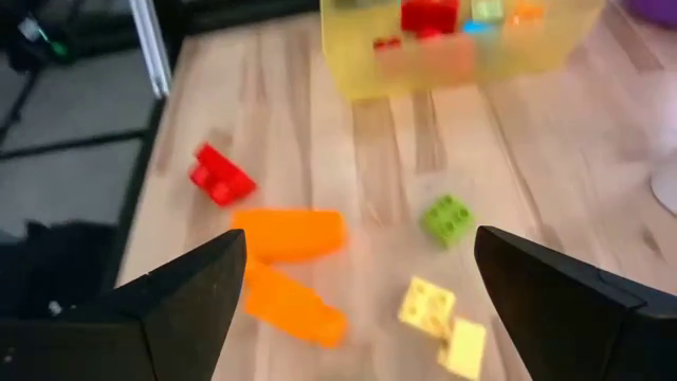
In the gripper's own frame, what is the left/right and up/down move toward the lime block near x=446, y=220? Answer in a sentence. The sideways and vertical offset from the gripper's axis to the lime block near x=446, y=220 is 7.5 centimetres right and 6.3 centimetres down.
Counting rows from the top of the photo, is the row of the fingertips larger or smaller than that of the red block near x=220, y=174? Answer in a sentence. The row number is larger for the fingertips.
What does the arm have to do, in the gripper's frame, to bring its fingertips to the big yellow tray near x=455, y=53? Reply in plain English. 10.1 centimetres right, 6.2 centimetres up and 25.4 centimetres forward in the hand's frame.
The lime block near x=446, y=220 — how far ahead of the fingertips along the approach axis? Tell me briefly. 14.9 centimetres more.
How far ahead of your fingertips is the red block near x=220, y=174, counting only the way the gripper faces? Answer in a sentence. The red block near x=220, y=174 is 21.2 centimetres ahead.
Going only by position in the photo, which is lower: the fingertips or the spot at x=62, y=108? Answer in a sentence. The fingertips are lower in the photo.
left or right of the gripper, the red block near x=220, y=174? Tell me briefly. Confirmed: left.
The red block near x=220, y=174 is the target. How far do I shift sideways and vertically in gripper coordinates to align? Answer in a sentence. The sideways and vertical offset from the gripper's axis to the red block near x=220, y=174 is 12.1 centimetres left and 4.5 centimetres down.
